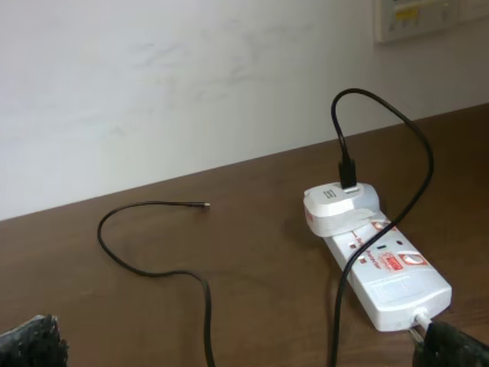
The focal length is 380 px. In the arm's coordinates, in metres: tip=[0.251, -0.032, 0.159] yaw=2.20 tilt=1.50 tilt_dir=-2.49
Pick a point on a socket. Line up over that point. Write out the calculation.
Socket: at (387, 270)
Where the gripper would land: below the image
Offset right in the image ≈ 0.090 m
Offset up in the image ≈ 0.181 m
Image right, in the arm's axes = (cos(yaw), sin(yaw)) = (cos(2.20), sin(2.20)) = (-0.589, 0.808)
Image up, in the arm's axes = (-sin(yaw), cos(yaw)) = (-0.808, -0.589)
Move = offset right × image right + offset up × image up = 0.090 × (-0.589, 0.808) + 0.181 × (-0.808, -0.589) = (-0.199, -0.034) m
Goal = tip + move = (0.251, -0.032) + (-0.199, -0.034) = (0.052, -0.066) m
Length of the move = √((-0.199)² + (-0.034)²) = 0.202 m
Lined up before moving (within 0.02 m)? 0.202 ≥ 0.02, so no
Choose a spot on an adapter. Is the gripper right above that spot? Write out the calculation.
Adapter: at (339, 206)
Where the gripper would land: below the image
Offset right in the image ≈ 0.066 m
Offset up in the image ≈ 0.245 m
Image right, in the arm's axes = (cos(yaw), sin(yaw)) = (cos(2.20), sin(2.20)) = (-0.589, 0.808)
Image up, in the arm's axes = (-sin(yaw), cos(yaw)) = (-0.808, -0.589)
Move = offset right × image right + offset up × image up = 0.066 × (-0.589, 0.808) + 0.245 × (-0.808, -0.589) = (-0.237, -0.091) m
Goal = tip + move = (0.251, -0.032) + (-0.237, -0.091) = (0.014, -0.123) m
Length of the move = √((-0.237)² + (-0.091)²) = 0.254 m
Lined up (within 0.02 m)? 0.254 ≥ 0.02, so no
